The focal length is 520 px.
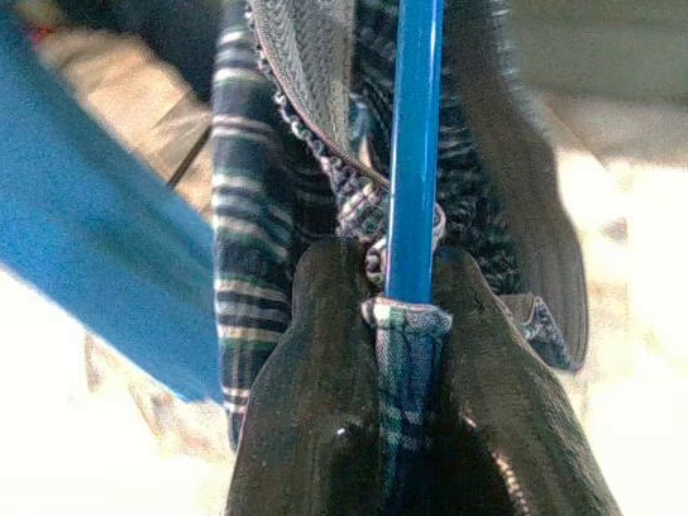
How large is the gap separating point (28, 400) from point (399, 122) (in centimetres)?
111.1

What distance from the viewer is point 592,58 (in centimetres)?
81.6

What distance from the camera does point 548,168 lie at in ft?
0.521

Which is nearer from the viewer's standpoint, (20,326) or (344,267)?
(344,267)

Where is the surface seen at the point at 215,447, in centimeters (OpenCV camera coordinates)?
(-20.6, 30.3, 82.7)

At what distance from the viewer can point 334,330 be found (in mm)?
64

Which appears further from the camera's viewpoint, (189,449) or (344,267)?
(189,449)

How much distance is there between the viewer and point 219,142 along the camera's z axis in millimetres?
117

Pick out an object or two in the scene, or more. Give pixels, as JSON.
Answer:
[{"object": "blue plastic hanger", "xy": [417, 115]}]

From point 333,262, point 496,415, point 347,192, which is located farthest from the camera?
point 347,192

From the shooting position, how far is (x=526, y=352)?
0.063m

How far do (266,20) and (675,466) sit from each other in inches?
30.58

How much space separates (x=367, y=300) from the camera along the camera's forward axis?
6.9 centimetres

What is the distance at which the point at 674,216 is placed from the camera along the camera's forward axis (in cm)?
81.8

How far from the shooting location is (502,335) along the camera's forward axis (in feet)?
0.210

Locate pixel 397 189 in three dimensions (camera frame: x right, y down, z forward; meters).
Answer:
(0.007, -0.009, 0.069)

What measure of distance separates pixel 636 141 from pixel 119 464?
1053 millimetres

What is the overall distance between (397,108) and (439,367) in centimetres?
3.6
